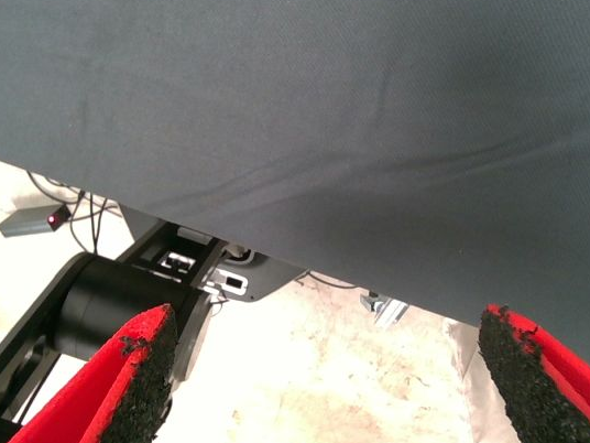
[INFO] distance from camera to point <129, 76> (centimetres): 17.0
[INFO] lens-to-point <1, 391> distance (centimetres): 41.3
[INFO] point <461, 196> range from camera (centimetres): 17.6
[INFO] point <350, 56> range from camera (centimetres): 15.3
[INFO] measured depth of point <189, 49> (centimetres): 16.0
